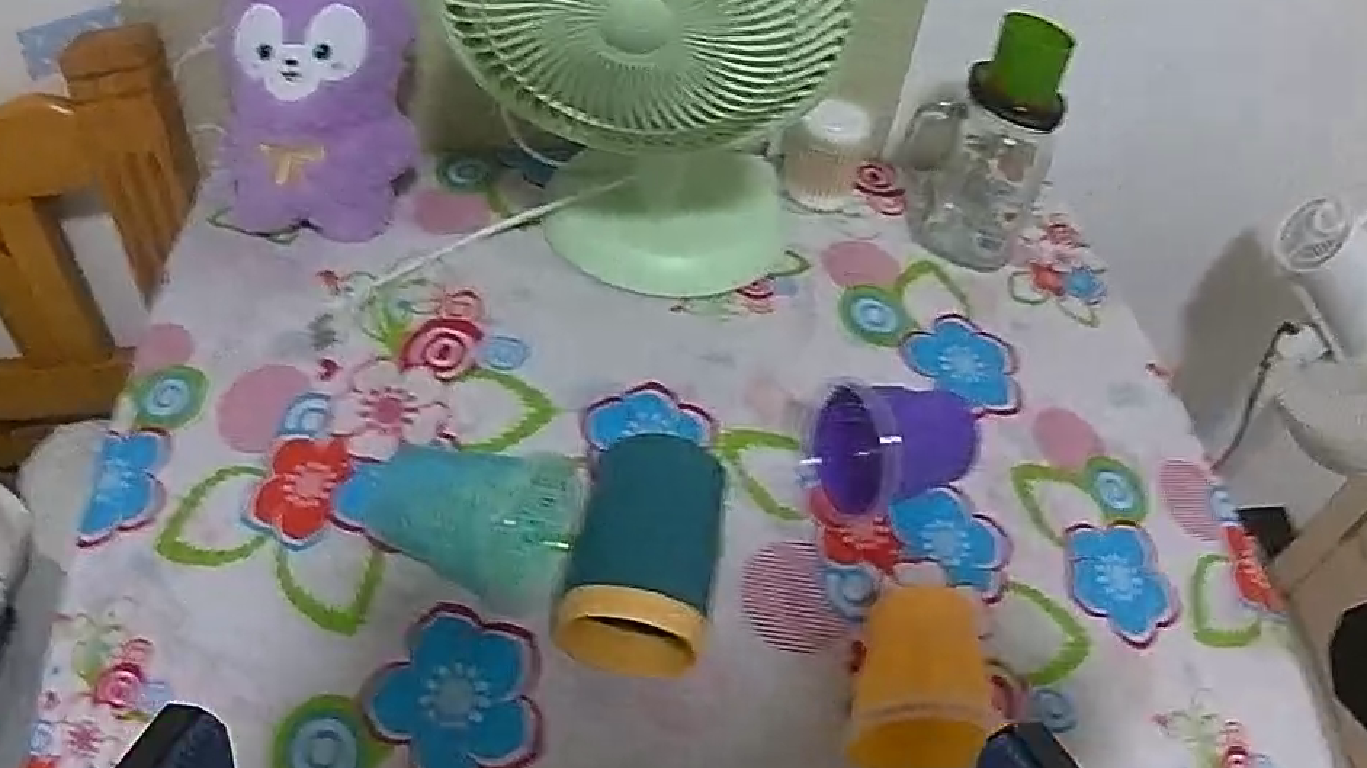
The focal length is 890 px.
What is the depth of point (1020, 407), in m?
0.527
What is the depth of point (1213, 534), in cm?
47.2
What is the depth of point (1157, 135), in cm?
67.0
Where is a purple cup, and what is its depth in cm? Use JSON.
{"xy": [888, 437], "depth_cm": 41.5}
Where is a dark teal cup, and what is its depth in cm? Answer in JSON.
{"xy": [644, 558], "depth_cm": 38.8}
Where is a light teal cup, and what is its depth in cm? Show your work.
Position in the image: (467, 517)
Endpoints: (371, 464), (570, 549)
Size in the image = √((570 - 371)² + (549 - 464)²) = 216 px
Actual size ≈ 10.4 cm
Distance from the camera = focal length × actual size / size in the image = 890 × 10.4 / 216 = 42.9 cm
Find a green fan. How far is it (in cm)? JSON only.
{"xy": [648, 28], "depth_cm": 37.8}
